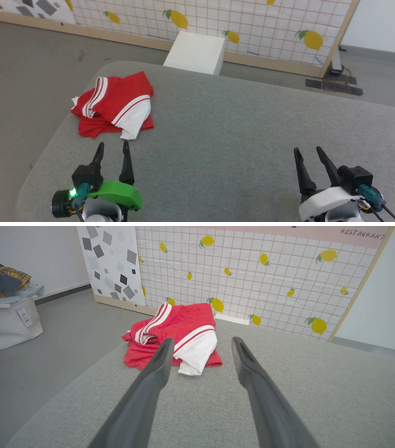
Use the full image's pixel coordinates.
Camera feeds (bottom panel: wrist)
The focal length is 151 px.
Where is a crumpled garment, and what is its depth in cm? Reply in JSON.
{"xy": [188, 322], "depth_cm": 32.7}
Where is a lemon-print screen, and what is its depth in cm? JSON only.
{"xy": [261, 287], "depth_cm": 84.5}
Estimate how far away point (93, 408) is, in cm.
22.3
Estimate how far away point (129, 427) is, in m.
0.054
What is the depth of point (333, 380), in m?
0.275
